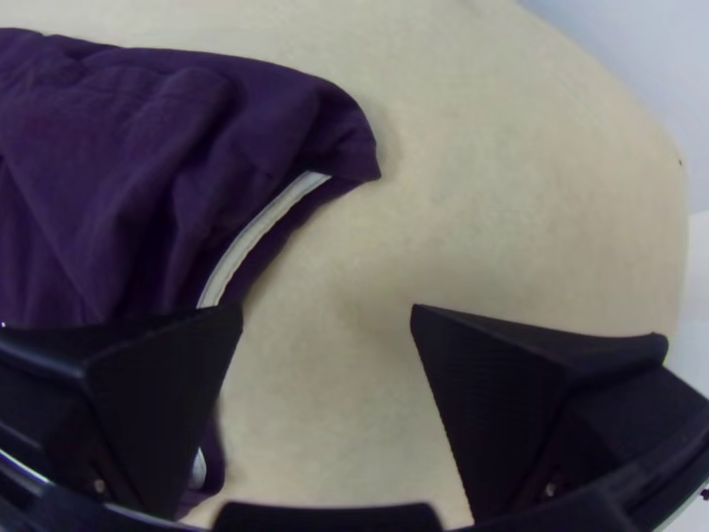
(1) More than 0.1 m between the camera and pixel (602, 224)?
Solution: yes
